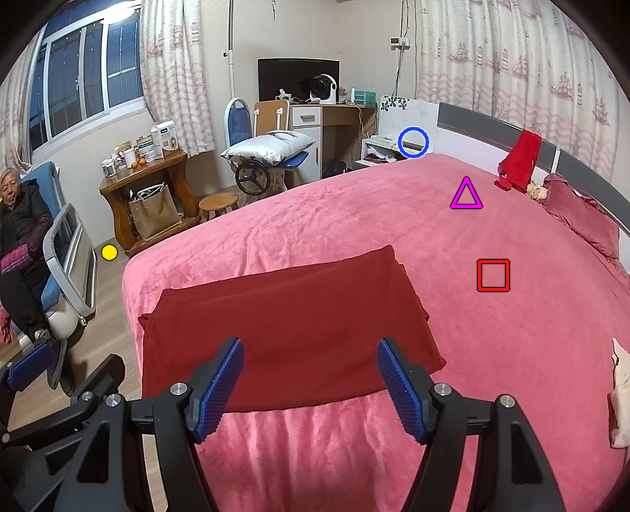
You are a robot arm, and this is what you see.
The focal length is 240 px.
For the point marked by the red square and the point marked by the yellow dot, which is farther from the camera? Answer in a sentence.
Of the point marked by the red square and the point marked by the yellow dot, the one sitting further away is the point marked by the yellow dot.
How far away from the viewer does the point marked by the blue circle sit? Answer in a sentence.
Looking through the camera, the point marked by the blue circle is about 157.7 centimeters away.
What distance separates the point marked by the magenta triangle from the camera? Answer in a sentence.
Relative to the camera, the point marked by the magenta triangle sits at a depth of 80.6 centimeters.
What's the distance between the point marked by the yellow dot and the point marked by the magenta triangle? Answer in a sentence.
The point marked by the magenta triangle lies at a distance from the point marked by the yellow dot of about 218.8 centimeters.
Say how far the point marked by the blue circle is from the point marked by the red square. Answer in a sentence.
The distance of the point marked by the blue circle from the point marked by the red square is about 161.4 centimeters.
